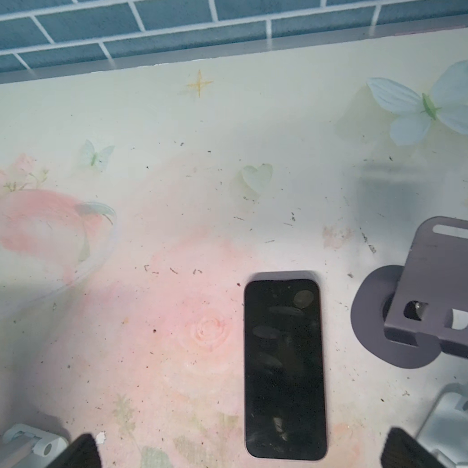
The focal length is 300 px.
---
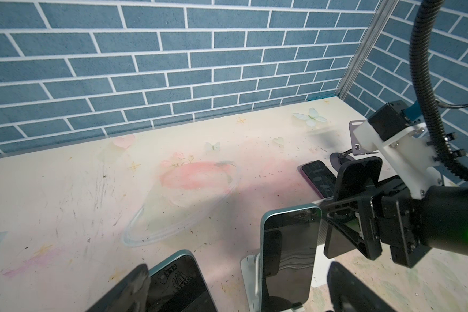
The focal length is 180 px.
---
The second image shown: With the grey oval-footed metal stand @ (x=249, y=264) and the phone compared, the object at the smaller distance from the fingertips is the phone.
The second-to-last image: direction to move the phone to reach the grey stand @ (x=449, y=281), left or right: right
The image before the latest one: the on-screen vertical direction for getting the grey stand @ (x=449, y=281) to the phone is down
